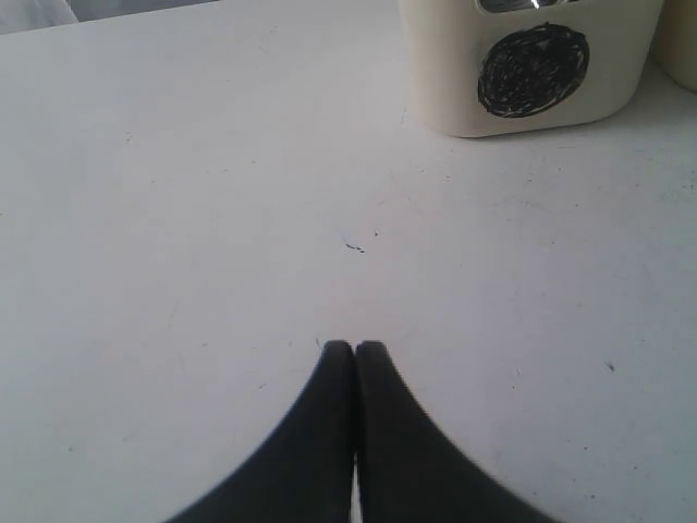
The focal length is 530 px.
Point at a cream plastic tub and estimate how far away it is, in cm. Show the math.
Position in the image: (526, 65)
Edge pixels: (413, 68), (642, 68)
Span in pixels = 642 - 413 = 229 px
Actual span ≈ 14.3 cm
Distance from the camera = focal length · actual span / span in pixels = 530 · 14.3 / 229 = 33.1 cm
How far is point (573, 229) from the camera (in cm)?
30.5
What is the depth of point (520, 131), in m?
0.364
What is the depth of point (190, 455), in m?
0.241
